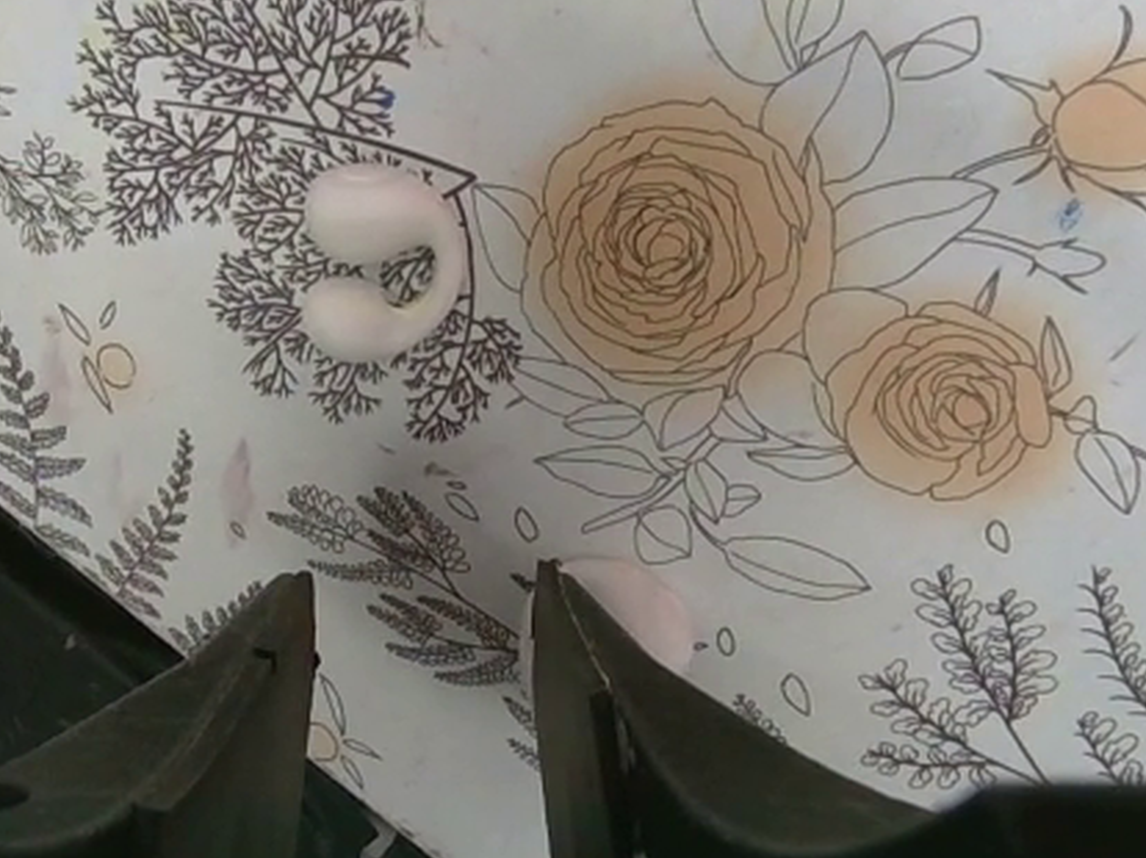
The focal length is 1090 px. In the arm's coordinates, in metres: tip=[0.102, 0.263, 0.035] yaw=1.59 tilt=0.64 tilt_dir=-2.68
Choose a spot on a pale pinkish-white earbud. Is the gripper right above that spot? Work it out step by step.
Pale pinkish-white earbud: pixel (366, 214)
Spot straight below the gripper: (469, 540)
Offset right in the picture ≈ -0.010 m
Offset up in the picture ≈ 0.051 m
Picture right, in the arm's axes = (cos(yaw), sin(yaw)) = (cos(1.59), sin(1.59)) = (-0.019, 1.000)
Picture up, in the arm's axes = (-sin(yaw), cos(yaw)) = (-1.000, -0.019)
Move = offset right · picture right + offset up · picture up = -0.010 · (-0.019, 1.000) + 0.051 · (-1.000, -0.019) = (-0.051, -0.011) m
Goal = tip + move = (0.102, 0.263) + (-0.051, -0.011) = (0.051, 0.252) m
Length of the move = √((-0.051)² + (-0.011)²) = 0.052 m
Lined up (within 0.02 m)? 0.052 ≥ 0.02, so no
